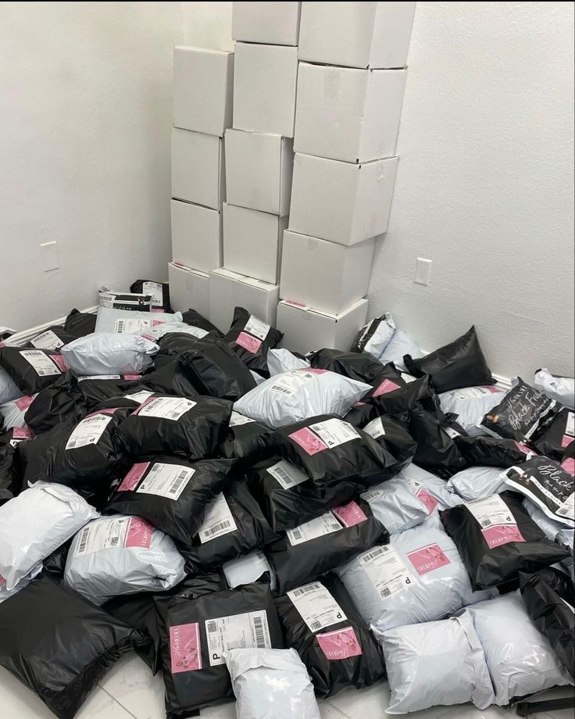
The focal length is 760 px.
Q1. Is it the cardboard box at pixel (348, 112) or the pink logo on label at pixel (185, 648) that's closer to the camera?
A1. That's the pink logo on label.

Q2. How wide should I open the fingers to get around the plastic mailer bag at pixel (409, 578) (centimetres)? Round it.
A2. Just about 29 centimetres.

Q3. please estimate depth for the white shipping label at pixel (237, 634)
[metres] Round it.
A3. Around 1.71 metres.

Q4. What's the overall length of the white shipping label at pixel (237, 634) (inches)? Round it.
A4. Approximately 6 inches.

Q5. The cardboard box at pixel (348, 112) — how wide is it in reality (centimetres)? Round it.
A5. Looks like 32 centimetres.

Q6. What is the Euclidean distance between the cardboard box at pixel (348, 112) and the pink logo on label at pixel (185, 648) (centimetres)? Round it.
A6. Roughly 155 centimetres.

